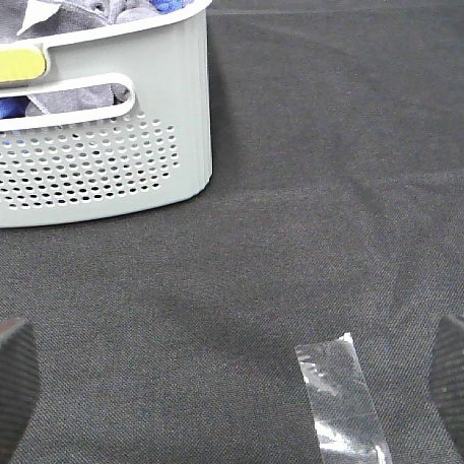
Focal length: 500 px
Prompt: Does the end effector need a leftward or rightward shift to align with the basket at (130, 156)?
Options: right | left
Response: left

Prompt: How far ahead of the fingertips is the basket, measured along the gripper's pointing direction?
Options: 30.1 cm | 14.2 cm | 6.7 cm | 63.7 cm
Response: 30.1 cm

